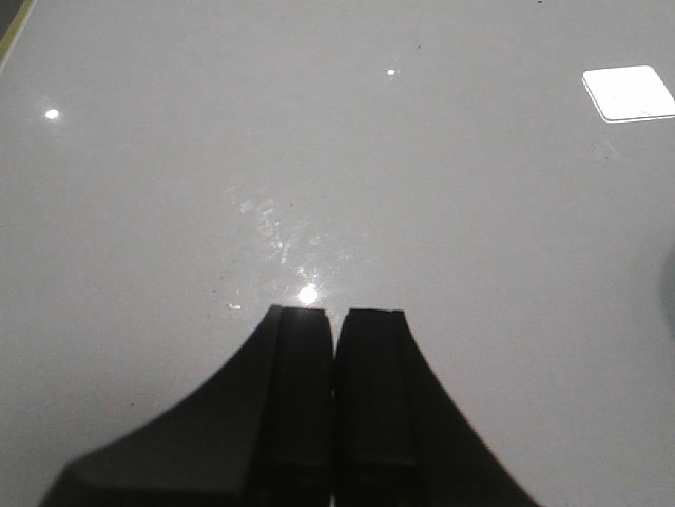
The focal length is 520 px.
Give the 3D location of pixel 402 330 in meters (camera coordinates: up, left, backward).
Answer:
(-0.021, -0.013, -0.107)

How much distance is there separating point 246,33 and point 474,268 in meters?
0.397

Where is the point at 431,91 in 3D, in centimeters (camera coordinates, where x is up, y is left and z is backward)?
(13.9, -9.4, -52.1)

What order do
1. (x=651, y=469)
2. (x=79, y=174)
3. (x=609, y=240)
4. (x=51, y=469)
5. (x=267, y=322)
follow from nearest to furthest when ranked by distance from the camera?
1. (x=267, y=322)
2. (x=651, y=469)
3. (x=51, y=469)
4. (x=609, y=240)
5. (x=79, y=174)

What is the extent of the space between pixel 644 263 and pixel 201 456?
39.9 centimetres

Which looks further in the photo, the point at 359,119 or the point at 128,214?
the point at 359,119

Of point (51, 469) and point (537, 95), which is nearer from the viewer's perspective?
point (51, 469)

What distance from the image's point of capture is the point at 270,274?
0.399 meters

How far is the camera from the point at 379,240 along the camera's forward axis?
411mm

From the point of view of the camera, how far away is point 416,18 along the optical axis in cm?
60.3

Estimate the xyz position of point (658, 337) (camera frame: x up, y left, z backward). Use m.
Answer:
(-0.072, -0.214, -0.348)

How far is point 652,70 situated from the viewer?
0.519m

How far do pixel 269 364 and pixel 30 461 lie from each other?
32.0cm

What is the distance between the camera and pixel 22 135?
519mm

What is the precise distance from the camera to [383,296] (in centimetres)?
38.0

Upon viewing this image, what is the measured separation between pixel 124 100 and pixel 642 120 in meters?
0.506

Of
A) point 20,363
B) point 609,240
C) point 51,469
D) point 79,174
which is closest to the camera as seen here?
point 51,469

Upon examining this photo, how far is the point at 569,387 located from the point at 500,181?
17.9 cm

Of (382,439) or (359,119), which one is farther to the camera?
(359,119)

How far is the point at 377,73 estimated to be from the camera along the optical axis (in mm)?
545

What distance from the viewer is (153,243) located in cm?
42.5

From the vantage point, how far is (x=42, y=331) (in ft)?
1.253

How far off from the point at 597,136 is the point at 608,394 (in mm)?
241
